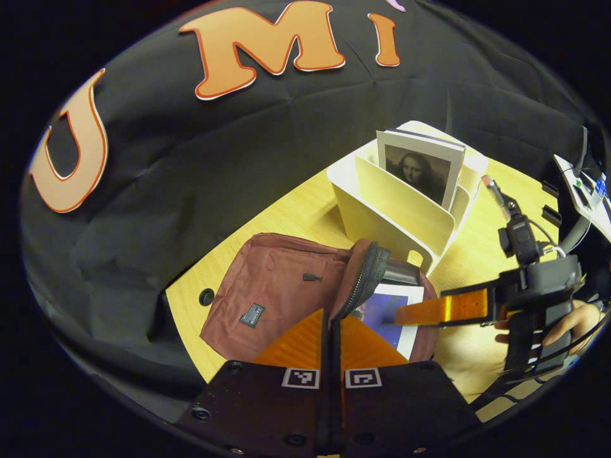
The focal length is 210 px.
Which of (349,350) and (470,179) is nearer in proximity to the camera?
(349,350)

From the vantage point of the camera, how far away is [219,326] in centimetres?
30.0

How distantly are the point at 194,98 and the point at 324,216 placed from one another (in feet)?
1.492

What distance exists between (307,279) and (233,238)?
316 mm

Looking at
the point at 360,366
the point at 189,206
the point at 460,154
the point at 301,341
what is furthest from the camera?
the point at 189,206

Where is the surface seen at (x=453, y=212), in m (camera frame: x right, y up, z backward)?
(0.313, 0.043, -0.349)

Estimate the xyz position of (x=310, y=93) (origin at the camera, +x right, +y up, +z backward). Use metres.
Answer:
(0.004, 0.394, -0.412)

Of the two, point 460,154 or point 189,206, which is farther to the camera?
point 189,206

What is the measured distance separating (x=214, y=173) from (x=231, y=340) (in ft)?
1.297

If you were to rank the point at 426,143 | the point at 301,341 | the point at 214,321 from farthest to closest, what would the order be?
the point at 214,321
the point at 426,143
the point at 301,341

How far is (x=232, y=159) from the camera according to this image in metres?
0.432

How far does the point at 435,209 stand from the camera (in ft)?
0.974

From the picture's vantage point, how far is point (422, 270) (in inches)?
11.72

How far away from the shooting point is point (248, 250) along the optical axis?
1.297 ft

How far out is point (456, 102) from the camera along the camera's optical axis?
653mm

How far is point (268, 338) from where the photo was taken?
302 millimetres

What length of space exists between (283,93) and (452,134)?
1.105 m

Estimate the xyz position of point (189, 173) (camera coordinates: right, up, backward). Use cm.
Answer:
(-25.7, 13.8, -38.1)

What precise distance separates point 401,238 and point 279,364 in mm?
279

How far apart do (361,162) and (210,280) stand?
49.9cm

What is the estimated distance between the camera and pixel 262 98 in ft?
1.158

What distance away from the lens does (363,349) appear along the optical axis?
0.084 m

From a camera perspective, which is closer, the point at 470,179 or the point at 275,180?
the point at 470,179
